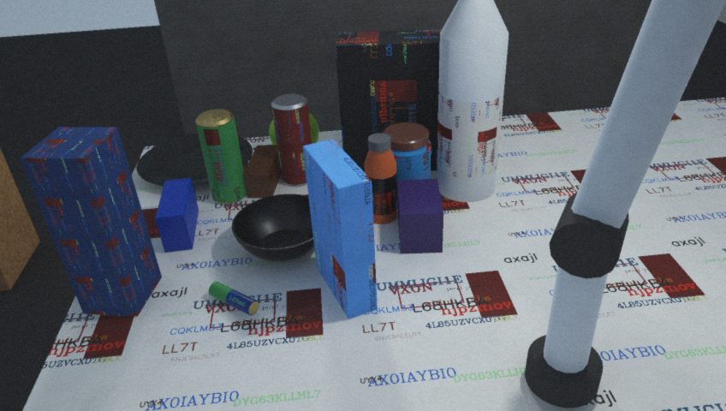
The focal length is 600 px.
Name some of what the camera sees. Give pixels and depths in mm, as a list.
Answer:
- box [387, 86]: 871 mm
- can [222, 156]: 842 mm
- block [177, 215]: 768 mm

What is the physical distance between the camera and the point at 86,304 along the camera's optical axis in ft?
2.268

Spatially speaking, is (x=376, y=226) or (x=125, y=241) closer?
(x=125, y=241)

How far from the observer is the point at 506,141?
101.6 cm

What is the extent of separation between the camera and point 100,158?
609mm

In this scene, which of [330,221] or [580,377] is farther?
[330,221]

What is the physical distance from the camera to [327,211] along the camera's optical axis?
635 mm

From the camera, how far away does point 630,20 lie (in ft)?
4.543

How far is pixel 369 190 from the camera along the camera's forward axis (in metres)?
0.595

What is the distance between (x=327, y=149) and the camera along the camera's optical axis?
64.9 centimetres

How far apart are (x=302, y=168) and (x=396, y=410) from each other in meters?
0.440

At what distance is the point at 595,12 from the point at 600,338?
38.61 inches

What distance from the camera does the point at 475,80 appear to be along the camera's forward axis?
0.763 metres

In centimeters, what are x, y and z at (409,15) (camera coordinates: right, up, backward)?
(10.4, 42.3, -133.0)

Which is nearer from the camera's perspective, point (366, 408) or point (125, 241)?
point (366, 408)

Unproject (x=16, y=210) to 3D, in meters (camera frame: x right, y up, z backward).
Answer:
(-1.347, -0.018, -2.318)

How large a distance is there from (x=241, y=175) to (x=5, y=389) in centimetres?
145.1

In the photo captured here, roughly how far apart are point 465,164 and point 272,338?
362mm
